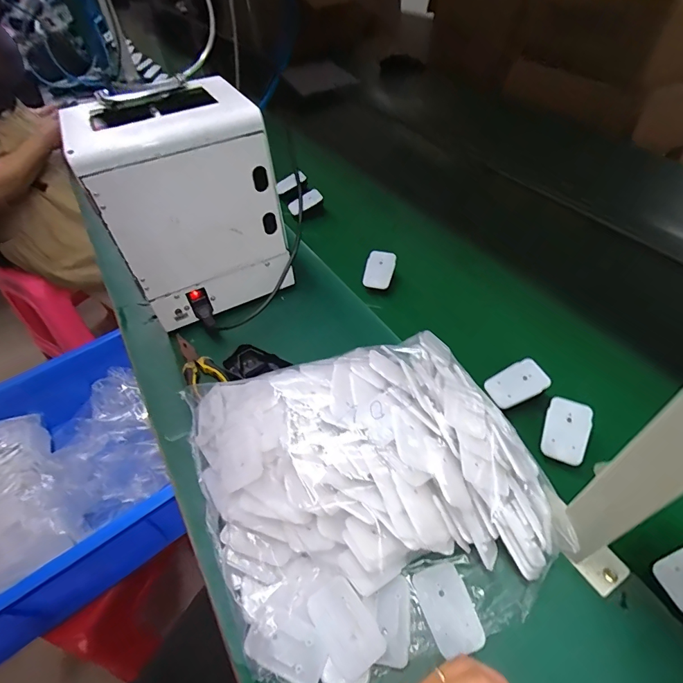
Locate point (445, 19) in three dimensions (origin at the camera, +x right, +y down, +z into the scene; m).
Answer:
(0.377, -1.174, 1.474)

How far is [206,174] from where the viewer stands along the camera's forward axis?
0.478 meters

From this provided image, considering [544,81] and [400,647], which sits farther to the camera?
[544,81]

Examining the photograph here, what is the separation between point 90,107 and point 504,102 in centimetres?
147.7

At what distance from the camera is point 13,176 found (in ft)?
2.879

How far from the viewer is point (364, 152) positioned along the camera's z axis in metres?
1.556

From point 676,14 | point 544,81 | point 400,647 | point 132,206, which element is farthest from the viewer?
point 544,81

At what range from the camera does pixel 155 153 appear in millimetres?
438

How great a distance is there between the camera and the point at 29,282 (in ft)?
4.113

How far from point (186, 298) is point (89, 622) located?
49.7 cm

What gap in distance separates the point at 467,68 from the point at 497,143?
0.292 meters

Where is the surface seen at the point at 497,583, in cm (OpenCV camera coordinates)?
(14.4, 22.4, 37.4)

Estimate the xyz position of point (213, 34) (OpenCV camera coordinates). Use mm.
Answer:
(-217, -522, 688)

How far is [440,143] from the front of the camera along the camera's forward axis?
164.6cm

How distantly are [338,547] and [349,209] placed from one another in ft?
5.010

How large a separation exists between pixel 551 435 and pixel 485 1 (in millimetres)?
1491

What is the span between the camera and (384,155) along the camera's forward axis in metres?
1.614

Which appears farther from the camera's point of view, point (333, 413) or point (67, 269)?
point (67, 269)

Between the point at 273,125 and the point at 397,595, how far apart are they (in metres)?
1.237

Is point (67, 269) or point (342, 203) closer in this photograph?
point (67, 269)

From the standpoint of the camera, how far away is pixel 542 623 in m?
0.353

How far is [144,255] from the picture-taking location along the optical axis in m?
0.528

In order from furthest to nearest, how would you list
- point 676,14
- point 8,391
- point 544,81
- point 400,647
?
1. point 544,81
2. point 676,14
3. point 8,391
4. point 400,647
